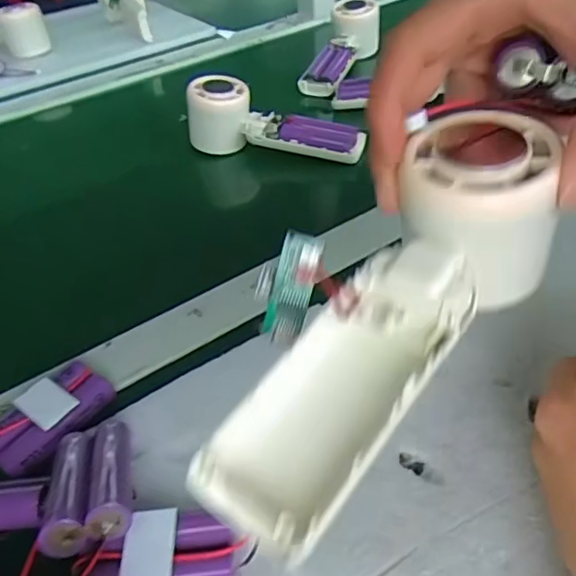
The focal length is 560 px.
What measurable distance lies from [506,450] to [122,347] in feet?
0.748

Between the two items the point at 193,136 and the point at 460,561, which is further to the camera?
the point at 193,136

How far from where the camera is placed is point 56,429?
0.289 meters

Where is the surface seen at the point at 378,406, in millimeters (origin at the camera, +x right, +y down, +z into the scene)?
(29, 37, 178)

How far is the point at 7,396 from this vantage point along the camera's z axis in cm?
32.7

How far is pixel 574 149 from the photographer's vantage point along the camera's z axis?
177mm

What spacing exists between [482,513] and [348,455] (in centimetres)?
11.8

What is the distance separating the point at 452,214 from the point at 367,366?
5.7cm

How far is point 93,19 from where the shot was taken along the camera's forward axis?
83.0cm

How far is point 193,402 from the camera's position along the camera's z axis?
30.3 centimetres

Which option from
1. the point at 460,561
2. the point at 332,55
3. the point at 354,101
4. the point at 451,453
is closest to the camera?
the point at 460,561

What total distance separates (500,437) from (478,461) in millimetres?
19

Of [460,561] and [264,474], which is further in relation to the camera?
[460,561]

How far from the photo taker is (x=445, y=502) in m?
0.257

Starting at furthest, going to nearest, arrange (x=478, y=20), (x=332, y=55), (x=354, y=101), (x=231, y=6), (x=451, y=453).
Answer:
1. (x=231, y=6)
2. (x=332, y=55)
3. (x=354, y=101)
4. (x=451, y=453)
5. (x=478, y=20)

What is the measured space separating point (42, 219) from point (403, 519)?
1.709 feet

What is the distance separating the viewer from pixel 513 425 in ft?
0.934

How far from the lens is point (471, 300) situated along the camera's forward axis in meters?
0.185

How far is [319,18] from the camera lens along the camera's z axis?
80.1 centimetres

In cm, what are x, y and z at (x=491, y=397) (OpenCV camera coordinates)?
(10.7, 5.8, 29.8)

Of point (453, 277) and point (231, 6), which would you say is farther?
point (231, 6)

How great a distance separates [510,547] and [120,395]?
0.211 metres

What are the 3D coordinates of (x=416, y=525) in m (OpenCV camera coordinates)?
(0.057, 0.104, 0.249)
